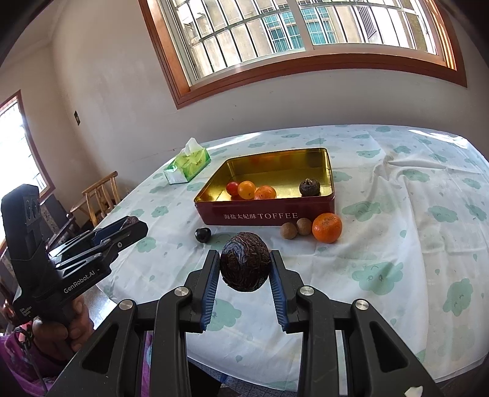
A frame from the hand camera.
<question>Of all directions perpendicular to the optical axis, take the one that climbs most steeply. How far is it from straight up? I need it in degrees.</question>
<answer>32 deg</answer>
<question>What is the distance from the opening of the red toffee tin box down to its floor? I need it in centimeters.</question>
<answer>5 cm</answer>
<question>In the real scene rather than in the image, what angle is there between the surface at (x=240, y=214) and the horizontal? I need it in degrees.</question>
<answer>90 deg</answer>
